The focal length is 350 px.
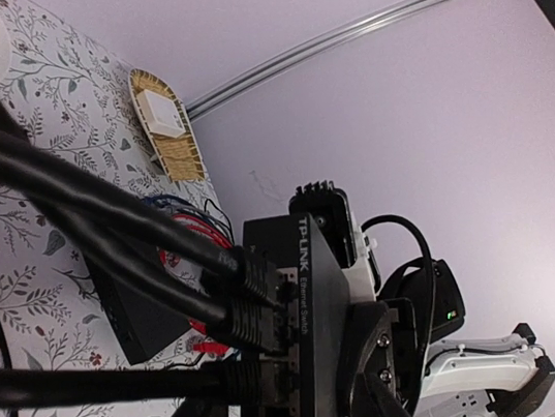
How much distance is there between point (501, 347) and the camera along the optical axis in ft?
1.086

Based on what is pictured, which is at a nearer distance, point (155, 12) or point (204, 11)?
point (155, 12)

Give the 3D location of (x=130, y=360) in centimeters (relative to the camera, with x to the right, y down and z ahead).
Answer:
(-14.9, 15.2, 31.2)

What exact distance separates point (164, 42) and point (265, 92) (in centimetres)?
28.4

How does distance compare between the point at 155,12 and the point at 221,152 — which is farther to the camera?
the point at 221,152

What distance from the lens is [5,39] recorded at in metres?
0.224

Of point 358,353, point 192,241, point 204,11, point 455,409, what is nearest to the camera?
point 192,241

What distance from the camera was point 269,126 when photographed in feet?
2.595

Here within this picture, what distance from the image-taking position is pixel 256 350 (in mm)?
90

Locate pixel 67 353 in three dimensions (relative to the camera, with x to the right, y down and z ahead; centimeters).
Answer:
(-18.2, 12.4, 25.0)

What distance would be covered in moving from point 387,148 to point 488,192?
24.3 cm

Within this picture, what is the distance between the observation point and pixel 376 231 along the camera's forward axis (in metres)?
0.713

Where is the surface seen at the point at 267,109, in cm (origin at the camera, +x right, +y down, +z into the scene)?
(-2.5, -23.0, 79.6)

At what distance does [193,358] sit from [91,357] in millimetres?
168

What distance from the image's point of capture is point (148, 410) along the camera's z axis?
30.0 centimetres

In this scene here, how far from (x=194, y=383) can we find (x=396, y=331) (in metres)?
0.166

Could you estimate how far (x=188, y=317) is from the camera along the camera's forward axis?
72 millimetres

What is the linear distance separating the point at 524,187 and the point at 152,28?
808 millimetres

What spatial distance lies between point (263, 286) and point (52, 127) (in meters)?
0.372

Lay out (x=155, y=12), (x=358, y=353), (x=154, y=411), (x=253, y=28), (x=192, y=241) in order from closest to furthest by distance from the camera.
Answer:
(x=192, y=241) < (x=358, y=353) < (x=154, y=411) < (x=155, y=12) < (x=253, y=28)

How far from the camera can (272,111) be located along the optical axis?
0.792 m

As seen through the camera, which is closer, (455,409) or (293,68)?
(455,409)

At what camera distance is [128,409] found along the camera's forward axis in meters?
0.279
